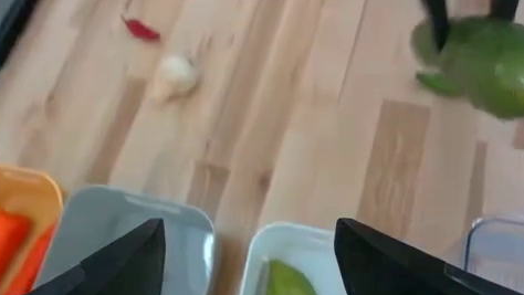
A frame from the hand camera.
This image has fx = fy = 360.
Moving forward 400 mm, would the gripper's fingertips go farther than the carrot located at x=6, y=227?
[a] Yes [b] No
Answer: [a] Yes
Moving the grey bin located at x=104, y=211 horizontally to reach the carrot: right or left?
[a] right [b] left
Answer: [b] left
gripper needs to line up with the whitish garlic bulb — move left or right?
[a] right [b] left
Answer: [b] left
